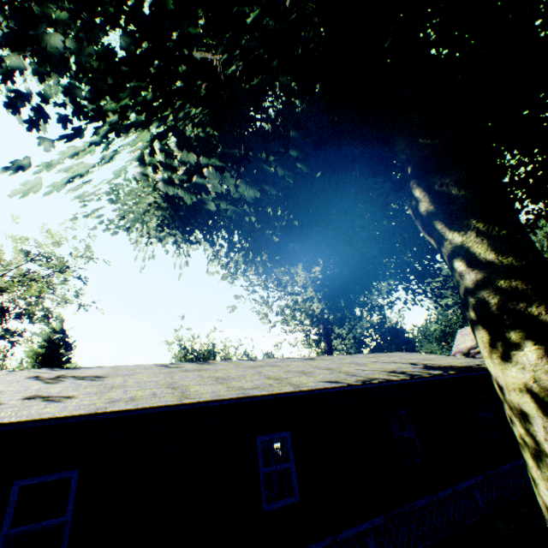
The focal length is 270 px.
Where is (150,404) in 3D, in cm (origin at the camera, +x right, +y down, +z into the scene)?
(-258, 272, 571)

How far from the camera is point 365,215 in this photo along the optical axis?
15.0 metres

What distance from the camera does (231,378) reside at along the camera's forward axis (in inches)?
344

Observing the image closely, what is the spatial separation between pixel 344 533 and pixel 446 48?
20.2 m

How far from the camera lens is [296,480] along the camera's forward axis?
7309mm

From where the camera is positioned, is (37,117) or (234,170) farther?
(234,170)

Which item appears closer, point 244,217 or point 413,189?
point 413,189

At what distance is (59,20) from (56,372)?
1053 centimetres

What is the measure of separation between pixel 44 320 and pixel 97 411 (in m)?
17.7

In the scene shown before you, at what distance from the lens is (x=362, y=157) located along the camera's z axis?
11086mm

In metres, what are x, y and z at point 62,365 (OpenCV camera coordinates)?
(-19.95, 8.59, 25.80)

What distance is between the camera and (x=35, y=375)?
29.2 ft

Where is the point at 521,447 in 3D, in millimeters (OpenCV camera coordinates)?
(3617, 2530, 3998)

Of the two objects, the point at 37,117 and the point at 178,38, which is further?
the point at 37,117

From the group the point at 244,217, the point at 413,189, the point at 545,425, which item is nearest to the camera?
the point at 545,425

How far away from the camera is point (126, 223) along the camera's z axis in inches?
348

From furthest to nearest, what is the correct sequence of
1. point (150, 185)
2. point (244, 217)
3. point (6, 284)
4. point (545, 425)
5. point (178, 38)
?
point (6, 284), point (150, 185), point (244, 217), point (545, 425), point (178, 38)

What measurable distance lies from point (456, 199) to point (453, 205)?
0.13 metres

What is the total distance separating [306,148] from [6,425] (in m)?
7.40

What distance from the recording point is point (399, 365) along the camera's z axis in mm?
12148

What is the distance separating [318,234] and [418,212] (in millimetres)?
4594

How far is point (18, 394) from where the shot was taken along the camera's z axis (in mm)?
6461

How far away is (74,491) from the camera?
18.0 ft
